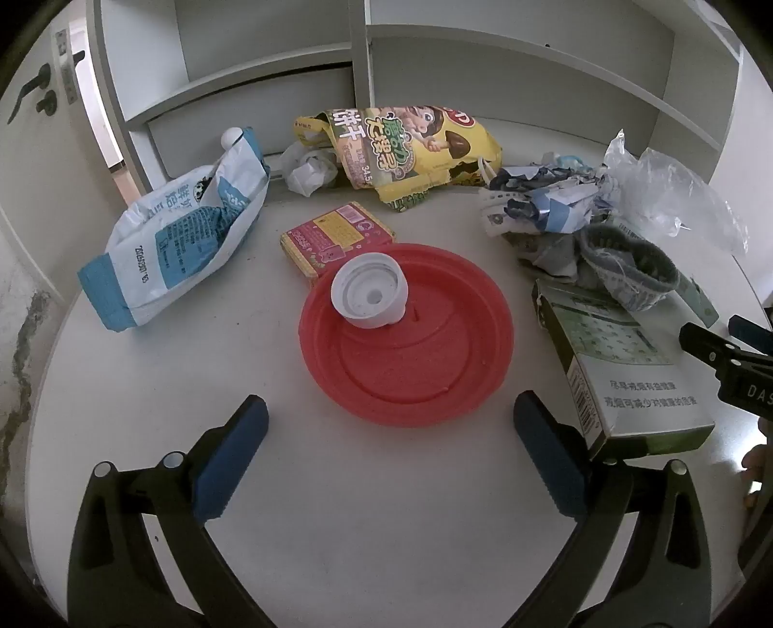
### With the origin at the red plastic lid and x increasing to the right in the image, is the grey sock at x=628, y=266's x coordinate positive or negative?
positive

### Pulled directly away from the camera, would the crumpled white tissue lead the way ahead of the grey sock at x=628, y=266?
yes

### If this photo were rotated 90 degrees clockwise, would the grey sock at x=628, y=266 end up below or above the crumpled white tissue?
below

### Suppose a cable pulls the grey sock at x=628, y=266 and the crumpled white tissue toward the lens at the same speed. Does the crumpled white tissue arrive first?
no

